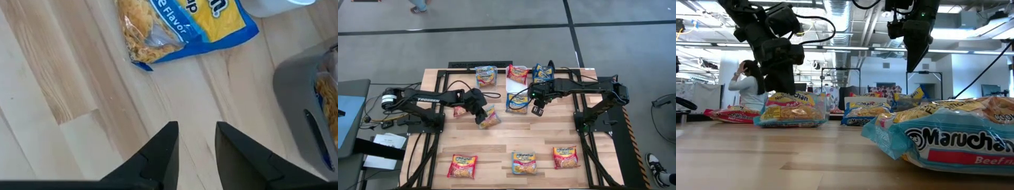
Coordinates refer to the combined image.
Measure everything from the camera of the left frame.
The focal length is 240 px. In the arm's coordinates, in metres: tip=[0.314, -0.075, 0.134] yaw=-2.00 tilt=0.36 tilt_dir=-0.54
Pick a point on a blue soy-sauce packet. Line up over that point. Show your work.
Blue soy-sauce packet: pixel (179, 0)
Spot straight below the gripper: (178, 107)
Offset right in the image ≈ -0.003 m
Offset up in the image ≈ 0.090 m
Image right, in the arm's axes = (cos(yaw), sin(yaw)) = (cos(-2.00), sin(-2.00)) = (-0.416, -0.909)
Image up, in the arm's axes = (-sin(yaw), cos(yaw)) = (0.909, -0.416)
Move = offset right × image right + offset up × image up = -0.003 × (-0.416, -0.909) + 0.090 × (0.909, -0.416) = (0.083, -0.035) m
Target = tip + move = (0.314, -0.075) + (0.083, -0.035) = (0.397, -0.110) m
Distance to move = √(0.083² + (-0.035)²) = 0.090 m
Lined up before moving (within 0.02 m)? 0.090 ≥ 0.02, so no
